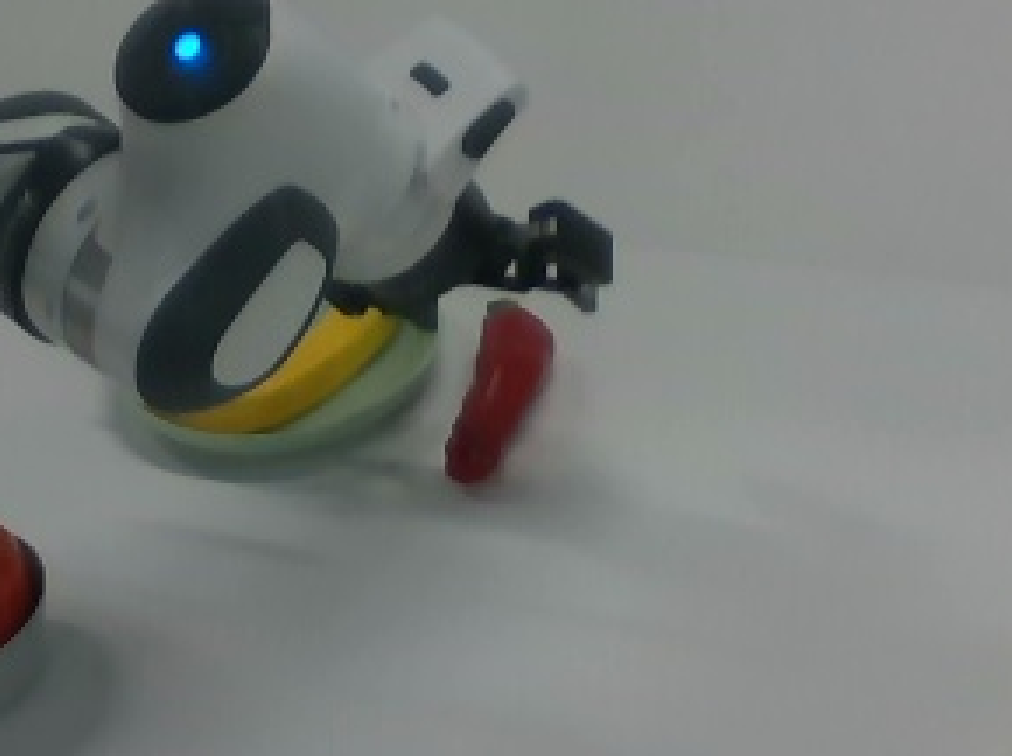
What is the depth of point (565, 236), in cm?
103.5
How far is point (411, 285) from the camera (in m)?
1.016
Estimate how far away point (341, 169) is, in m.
0.900
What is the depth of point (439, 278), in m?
1.016
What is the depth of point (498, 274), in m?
1.063
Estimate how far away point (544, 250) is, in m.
1.030
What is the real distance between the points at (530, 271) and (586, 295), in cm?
5.1
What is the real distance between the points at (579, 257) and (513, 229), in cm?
3.5
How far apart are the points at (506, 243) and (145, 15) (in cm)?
25.5
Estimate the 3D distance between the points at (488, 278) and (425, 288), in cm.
5.3
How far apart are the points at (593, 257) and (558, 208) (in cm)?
4.6
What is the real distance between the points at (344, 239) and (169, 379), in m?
0.117
